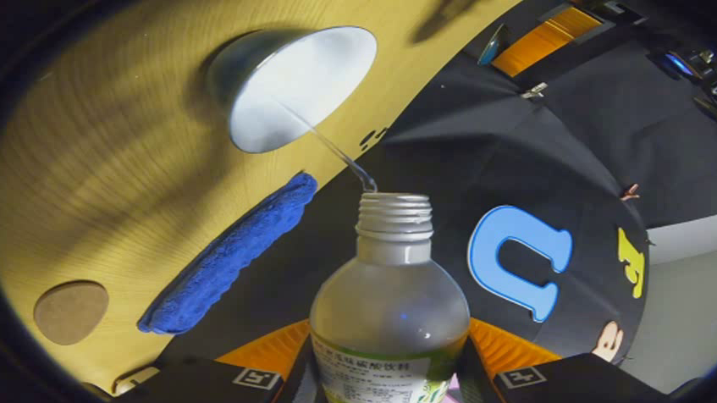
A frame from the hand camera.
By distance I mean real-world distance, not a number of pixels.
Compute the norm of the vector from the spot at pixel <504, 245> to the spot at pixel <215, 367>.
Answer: 572 mm.
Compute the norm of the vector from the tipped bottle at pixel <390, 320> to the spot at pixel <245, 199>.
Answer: 226 mm.
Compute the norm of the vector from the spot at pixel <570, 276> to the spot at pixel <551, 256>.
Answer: 94 mm.
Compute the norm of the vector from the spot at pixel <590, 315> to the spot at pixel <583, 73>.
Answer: 725 mm.
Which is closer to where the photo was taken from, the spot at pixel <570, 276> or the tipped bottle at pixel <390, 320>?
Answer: The tipped bottle at pixel <390, 320>.
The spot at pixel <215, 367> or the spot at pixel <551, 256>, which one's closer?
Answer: The spot at pixel <215, 367>.
